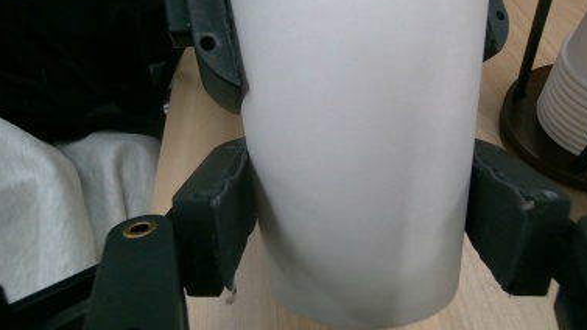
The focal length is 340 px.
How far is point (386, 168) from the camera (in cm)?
6.9
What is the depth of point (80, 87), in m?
0.294
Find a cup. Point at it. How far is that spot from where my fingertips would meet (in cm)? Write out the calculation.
Where the fingertips would meet: pixel (352, 162), depth ≈ 11.2 cm
Cup: pixel (358, 136), depth ≈ 6.6 cm
Ahead = object depth - fingertip depth = 6.6 - 11.2 = -4.6 cm
Right of the fingertips ≈ -0.2 cm
Down from the fingertips ≈ -0.8 cm
Straight-line distance = √(ahead² + right² + down²) = √((-4.6)² + (-0.2)² + (-0.8)²) = 4.7 cm
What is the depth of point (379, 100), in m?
0.064
